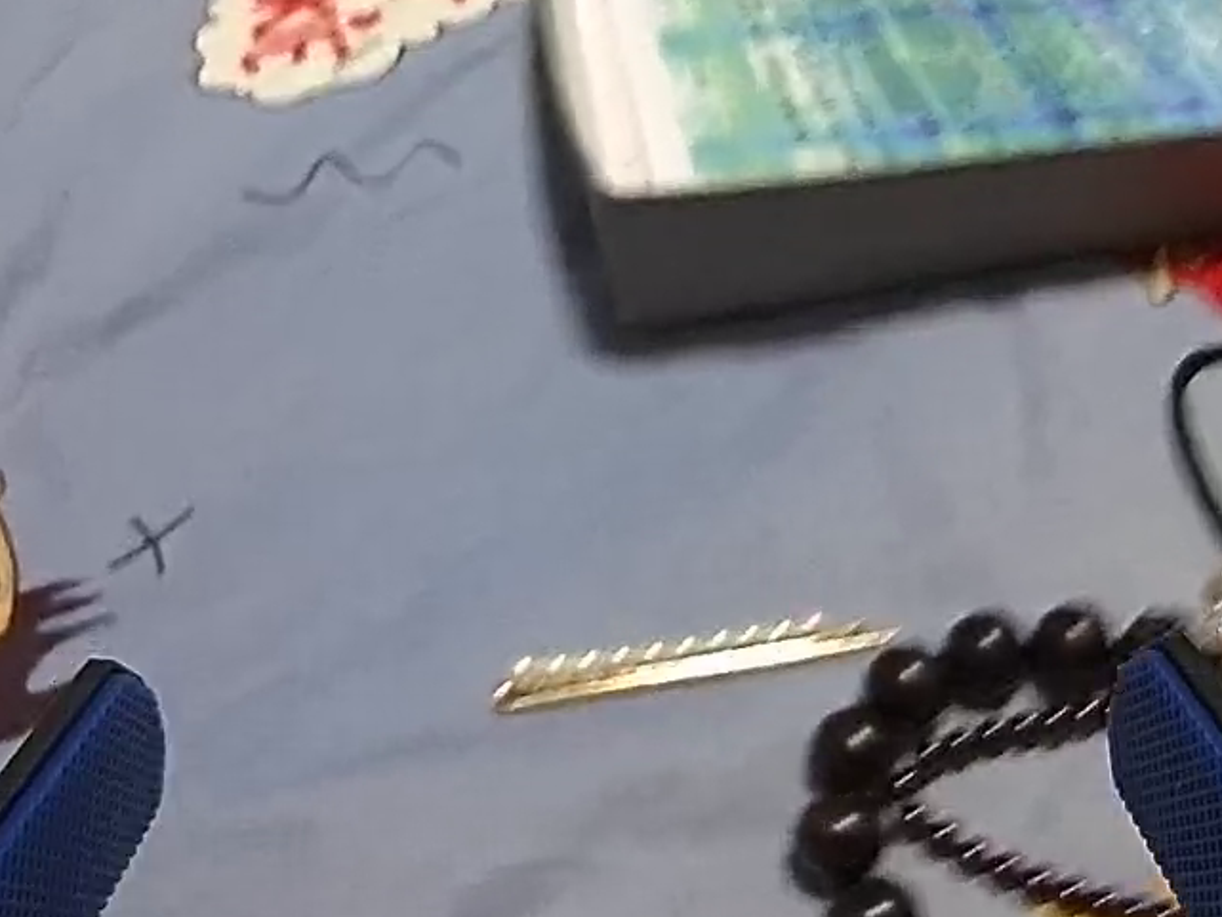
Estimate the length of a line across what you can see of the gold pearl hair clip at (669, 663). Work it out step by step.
Physical span ≈ 7.0 cm
Opposite edges: (493, 690), (893, 629)
Apparent span = √((893 − 493)² + (690 − 629)²) = 405 px
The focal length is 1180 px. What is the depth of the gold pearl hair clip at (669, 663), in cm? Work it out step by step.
Distance = focal length × physical span / apparent span = 1180 × 7.0 / 405 = 20.4 cm
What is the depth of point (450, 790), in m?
0.18
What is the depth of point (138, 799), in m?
0.10
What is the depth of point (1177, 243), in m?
0.26
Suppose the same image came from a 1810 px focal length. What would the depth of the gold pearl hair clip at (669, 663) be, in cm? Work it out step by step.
Distance = focal length × physical span / apparent span = 1810 × 7.0 / 405 = 31.3 cm
